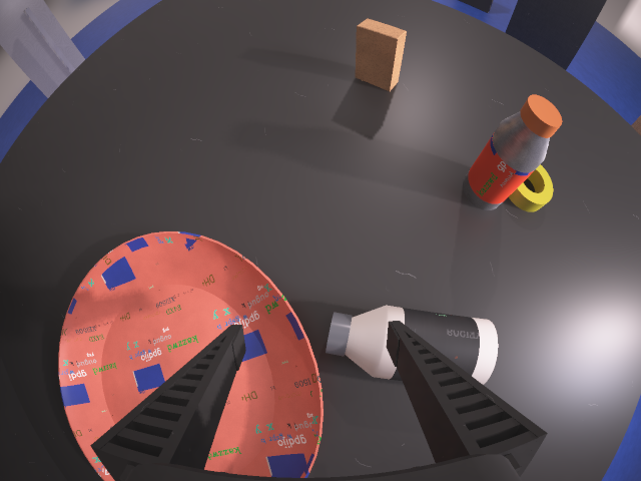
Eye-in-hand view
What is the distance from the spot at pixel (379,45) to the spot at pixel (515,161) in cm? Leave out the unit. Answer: 18.4
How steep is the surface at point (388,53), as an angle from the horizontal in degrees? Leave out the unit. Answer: 90
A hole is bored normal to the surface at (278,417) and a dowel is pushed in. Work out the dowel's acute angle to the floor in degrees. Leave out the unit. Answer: 62
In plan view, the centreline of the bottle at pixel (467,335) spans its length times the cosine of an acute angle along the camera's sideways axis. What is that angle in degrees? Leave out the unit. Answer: 12
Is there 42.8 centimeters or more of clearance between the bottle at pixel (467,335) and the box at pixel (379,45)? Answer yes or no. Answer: No
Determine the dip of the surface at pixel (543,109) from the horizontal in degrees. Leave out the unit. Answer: 0
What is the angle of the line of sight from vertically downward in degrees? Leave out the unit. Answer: 19
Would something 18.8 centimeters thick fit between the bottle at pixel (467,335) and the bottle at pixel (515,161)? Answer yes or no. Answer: No
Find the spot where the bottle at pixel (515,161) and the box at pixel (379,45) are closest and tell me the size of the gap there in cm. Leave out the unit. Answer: 13.2
